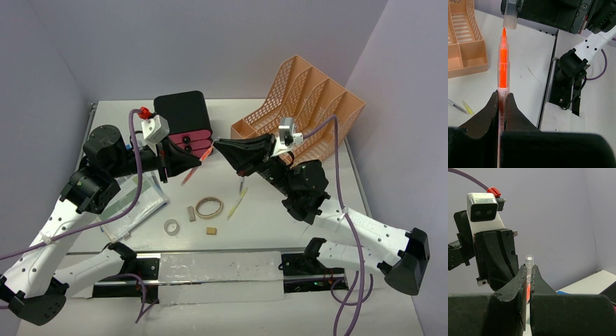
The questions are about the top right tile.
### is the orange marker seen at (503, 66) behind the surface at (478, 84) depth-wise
no

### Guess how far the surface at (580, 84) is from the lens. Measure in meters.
0.660 m, roughly.

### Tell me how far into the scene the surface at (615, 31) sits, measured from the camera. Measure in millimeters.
485 mm.

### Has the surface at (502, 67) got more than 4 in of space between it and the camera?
yes

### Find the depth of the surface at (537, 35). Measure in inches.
Around 30.9 in.

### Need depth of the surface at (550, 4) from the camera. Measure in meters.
The surface at (550, 4) sits about 0.152 m away.

